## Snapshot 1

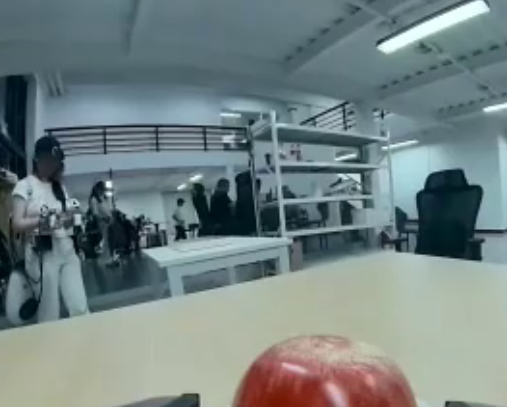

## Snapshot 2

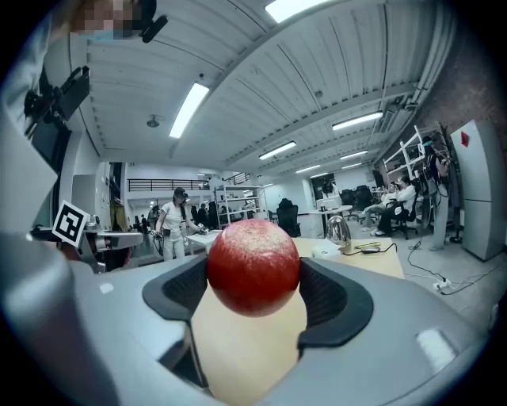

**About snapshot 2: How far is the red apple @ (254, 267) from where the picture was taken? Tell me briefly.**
6 cm or so.

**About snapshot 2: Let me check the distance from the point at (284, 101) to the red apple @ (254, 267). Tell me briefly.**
Just about 260 cm.

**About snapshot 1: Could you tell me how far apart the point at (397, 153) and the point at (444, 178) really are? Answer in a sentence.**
It's about 359 cm.

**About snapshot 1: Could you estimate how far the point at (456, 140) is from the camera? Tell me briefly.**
Estimated at 457 cm.

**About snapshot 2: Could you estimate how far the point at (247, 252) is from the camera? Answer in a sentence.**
I'd estimate 7 cm.

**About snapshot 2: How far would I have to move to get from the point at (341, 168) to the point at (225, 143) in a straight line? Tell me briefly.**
Approximately 484 cm.

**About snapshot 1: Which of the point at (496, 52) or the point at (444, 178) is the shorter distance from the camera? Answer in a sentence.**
The point at (444, 178) is nearer the lens.

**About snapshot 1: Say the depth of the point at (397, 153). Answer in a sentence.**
The point at (397, 153) sits about 509 cm away.

